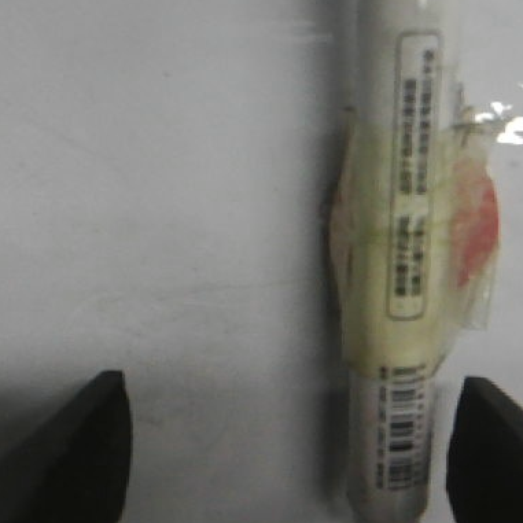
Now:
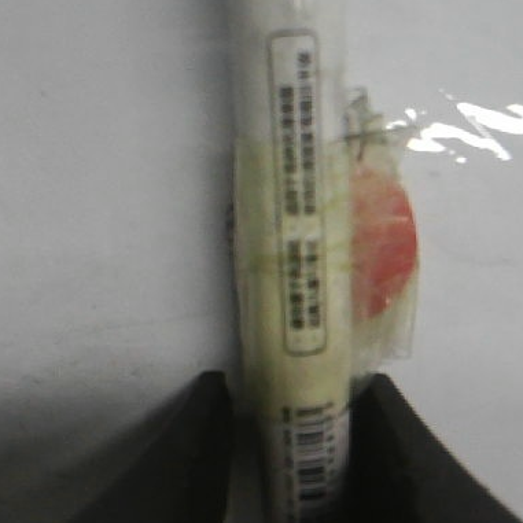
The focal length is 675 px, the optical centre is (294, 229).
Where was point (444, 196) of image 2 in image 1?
[521, 186]
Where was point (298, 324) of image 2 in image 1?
[401, 292]
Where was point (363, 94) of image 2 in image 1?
[460, 88]
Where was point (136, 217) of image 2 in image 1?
[239, 190]
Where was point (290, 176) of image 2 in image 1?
[406, 159]
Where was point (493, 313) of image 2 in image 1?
out of view
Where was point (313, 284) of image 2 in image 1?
[418, 257]
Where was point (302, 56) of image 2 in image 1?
[427, 54]
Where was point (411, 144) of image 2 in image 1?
[499, 136]
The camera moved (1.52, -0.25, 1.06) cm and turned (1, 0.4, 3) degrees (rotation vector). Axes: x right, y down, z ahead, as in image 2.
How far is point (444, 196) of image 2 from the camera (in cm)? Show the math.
Same point in image 1: (521, 186)
Lens distortion: small
With the camera's turn undone = (521, 186) rotated by (-1, -0.4, -3) degrees = (513, 186)
Shift in x = 513 - 444 = 69 px
Pixels from centre = 513 - 294 = 219 px
Depth = (focal length · move right - pixels from centre · move ahead) / shift = (675 · 1.52 - 219 · 1.06) / 69 = (1026 - 232.14) / 69 = 793.86 / 69 = 11.5 cm
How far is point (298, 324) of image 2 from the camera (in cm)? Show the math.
Same point in image 1: (401, 292)
Lens distortion: small
With the camera's turn undone = (401, 292) rotated by (-1, -0.4, -3) degrees = (400, 298)
Shift in x = 400 - 298 = 102 px
Pixels from centre = 400 - 294 = 106 px
Depth = (focal length · move right - pixels from centre · move ahead) / shift = (675 · 1.52 - 106 · 1.06) / 102 = (1026 - 112.36) / 102 = 913.64 / 102 = 9.0 cm
